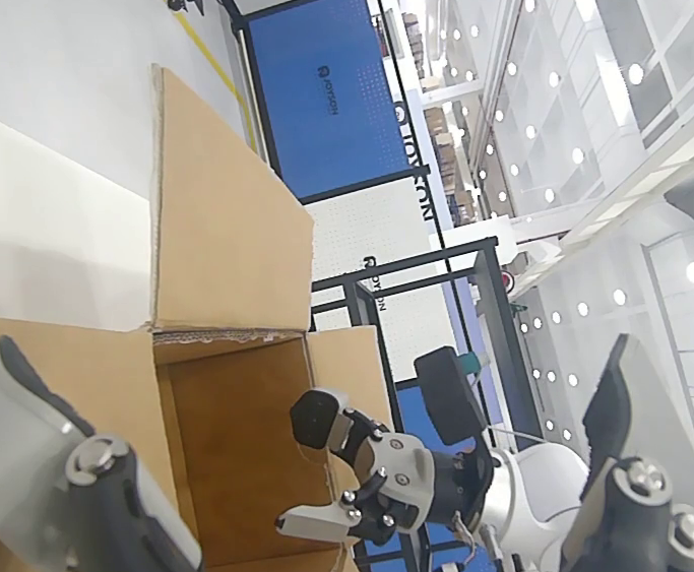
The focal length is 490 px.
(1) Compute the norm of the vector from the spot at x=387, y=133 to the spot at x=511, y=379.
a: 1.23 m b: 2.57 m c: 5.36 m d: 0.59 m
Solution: b
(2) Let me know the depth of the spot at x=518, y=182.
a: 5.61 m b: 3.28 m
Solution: a
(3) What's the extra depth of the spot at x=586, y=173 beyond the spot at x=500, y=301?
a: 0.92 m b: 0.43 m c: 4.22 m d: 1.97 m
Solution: c
